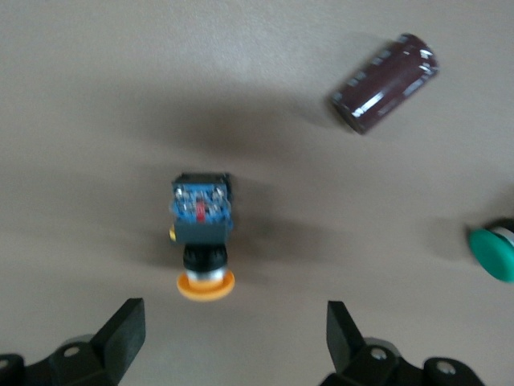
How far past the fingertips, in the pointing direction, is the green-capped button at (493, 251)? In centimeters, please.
That'd be 4.3 cm.
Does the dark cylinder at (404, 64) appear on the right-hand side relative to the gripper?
Yes.
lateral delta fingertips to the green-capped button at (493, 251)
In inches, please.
About 6.6 in right, I think.
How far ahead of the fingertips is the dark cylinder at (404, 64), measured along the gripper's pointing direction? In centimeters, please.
I'd say 1.5 cm.
